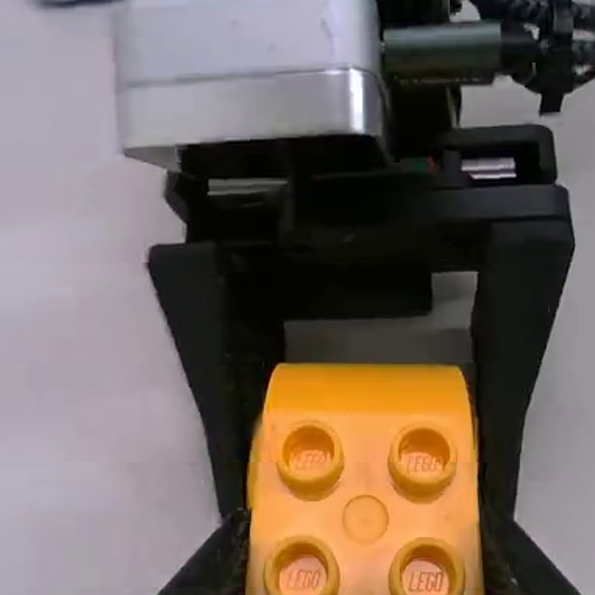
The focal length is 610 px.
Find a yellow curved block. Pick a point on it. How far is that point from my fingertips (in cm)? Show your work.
Where the fingertips would meet: at (366, 539), depth ~ 9.5 cm
Yellow curved block: at (366, 516), depth ~ 8.4 cm
Ahead = object depth - fingertip depth = 8.4 - 9.5 = -1.1 cm
Right of the fingertips ~ 0.0 cm
Down from the fingertips ~ -0.7 cm
Total distance = sqrt(ahead**2 + right**2 + down**2) = sqrt((-1.1)**2 + 0.0**2 + (-0.7)**2) = 1.3 cm
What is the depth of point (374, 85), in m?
0.087
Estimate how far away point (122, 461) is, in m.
0.187
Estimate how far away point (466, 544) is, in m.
0.083
